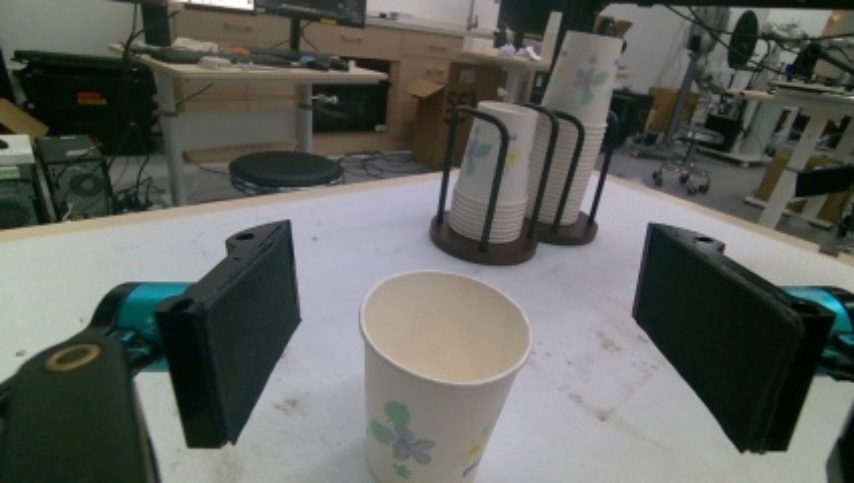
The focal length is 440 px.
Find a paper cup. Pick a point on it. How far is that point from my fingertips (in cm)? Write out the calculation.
Where the fingertips would meet: pixel (467, 265), depth ≈ 11.2 cm
Paper cup: pixel (446, 331), depth ≈ 19.9 cm
Ahead = object depth - fingertip depth = 19.9 - 11.2 = 8.7 cm
Right of the fingertips ≈ -0.1 cm
Down from the fingertips ≈ 3.5 cm
Distance = √(ahead² + right² + down²) = √(8.7² + (-0.1)² + 3.5²) = 9.4 cm
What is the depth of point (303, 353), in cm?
25.9
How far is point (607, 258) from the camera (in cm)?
44.4
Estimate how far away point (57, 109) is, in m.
2.129
